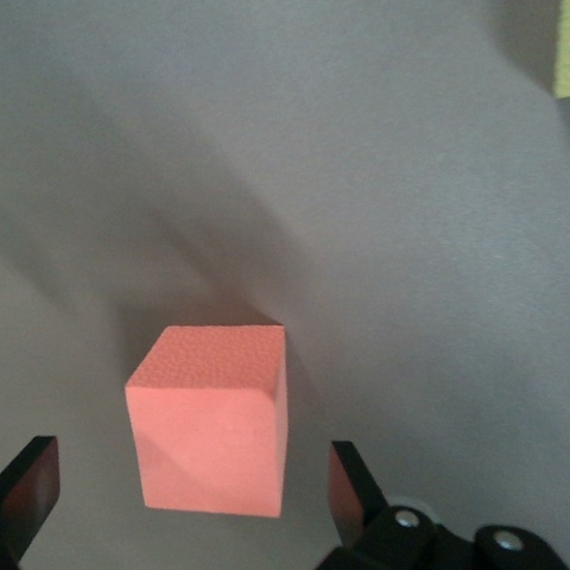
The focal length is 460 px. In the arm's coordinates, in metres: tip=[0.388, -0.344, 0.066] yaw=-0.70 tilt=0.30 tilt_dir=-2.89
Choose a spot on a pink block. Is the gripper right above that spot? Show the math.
Pink block: at (204, 394)
Spot straight below the gripper: (204, 436)
Gap right in the image ≈ 0.001 m
Gap up in the image ≈ 0.019 m
Image right, in the arm's axes = (cos(yaw), sin(yaw)) = (cos(-0.70), sin(-0.70)) = (0.765, -0.644)
Image up, in the arm's axes = (-sin(yaw), cos(yaw)) = (0.644, 0.765)
Move = gap right × image right + gap up × image up = 0.001 × (0.765, -0.644) + 0.019 × (0.644, 0.765) = (0.013, 0.014) m
Target = tip + move = (0.388, -0.344) + (0.013, 0.014) = (0.401, -0.330) m
Length of the move = √(0.013² + 0.014²) = 0.019 m
Lined up (within 0.02 m)? 0.019 < 0.02, so yes
